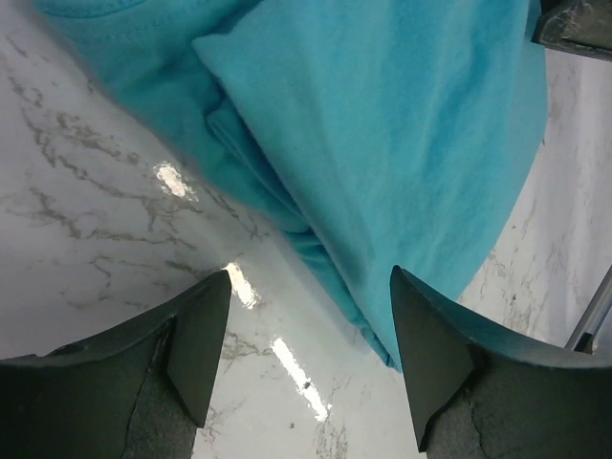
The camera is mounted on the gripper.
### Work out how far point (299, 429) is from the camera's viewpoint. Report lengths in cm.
20.4 cm

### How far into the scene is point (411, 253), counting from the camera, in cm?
17.5 cm

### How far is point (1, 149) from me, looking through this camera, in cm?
10.0 cm

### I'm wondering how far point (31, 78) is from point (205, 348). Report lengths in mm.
90 mm

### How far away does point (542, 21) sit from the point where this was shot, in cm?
18.6 cm

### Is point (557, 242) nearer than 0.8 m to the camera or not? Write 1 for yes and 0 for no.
1

